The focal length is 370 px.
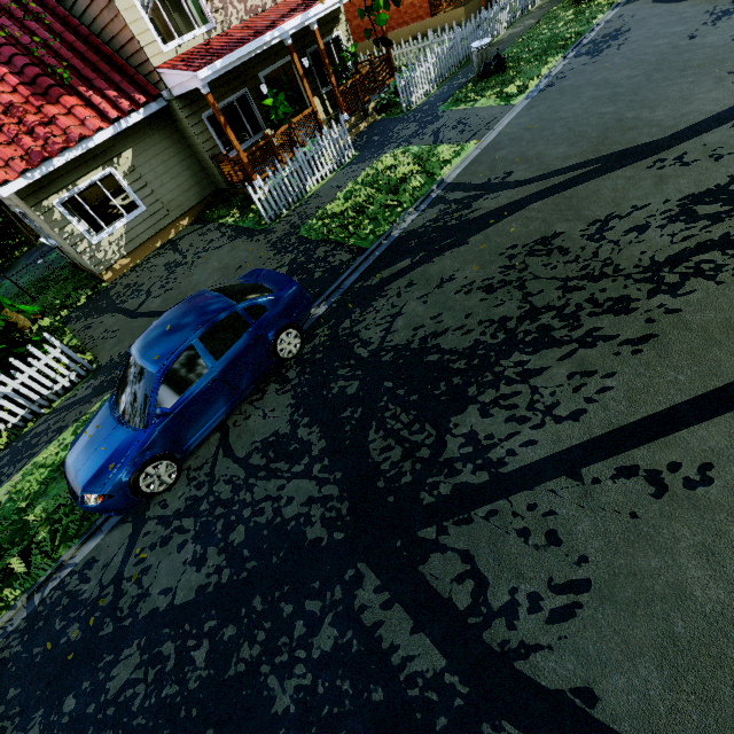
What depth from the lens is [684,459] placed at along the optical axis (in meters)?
3.42

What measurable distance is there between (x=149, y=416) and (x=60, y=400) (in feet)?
16.2

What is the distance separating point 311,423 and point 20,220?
25787 millimetres

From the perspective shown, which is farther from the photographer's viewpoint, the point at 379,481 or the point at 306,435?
the point at 306,435

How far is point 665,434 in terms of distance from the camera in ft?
11.9

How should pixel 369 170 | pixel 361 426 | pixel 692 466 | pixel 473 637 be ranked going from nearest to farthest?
pixel 473 637 → pixel 692 466 → pixel 361 426 → pixel 369 170

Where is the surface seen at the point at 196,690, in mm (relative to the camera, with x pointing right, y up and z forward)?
(-1659, -3155, 3574)

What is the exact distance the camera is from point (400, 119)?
12727mm

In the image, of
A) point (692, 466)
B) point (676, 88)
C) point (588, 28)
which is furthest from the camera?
point (588, 28)

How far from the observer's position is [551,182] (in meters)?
7.18

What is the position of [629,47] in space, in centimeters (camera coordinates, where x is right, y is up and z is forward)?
(728, 887, 1020)

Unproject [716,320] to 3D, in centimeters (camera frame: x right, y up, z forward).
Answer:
(398, 53, 419)

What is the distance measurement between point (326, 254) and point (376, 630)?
7155mm

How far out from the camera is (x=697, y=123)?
6.77m

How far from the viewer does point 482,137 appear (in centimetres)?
975

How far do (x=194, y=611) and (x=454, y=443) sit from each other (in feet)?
11.5

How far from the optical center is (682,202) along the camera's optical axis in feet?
18.3

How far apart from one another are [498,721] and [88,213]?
19751mm

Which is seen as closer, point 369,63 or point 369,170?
point 369,170

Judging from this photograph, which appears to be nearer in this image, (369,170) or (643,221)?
(643,221)

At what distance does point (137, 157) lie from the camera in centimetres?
1148

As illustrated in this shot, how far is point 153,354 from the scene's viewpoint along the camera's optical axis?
528 cm

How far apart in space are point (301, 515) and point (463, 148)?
9525 millimetres
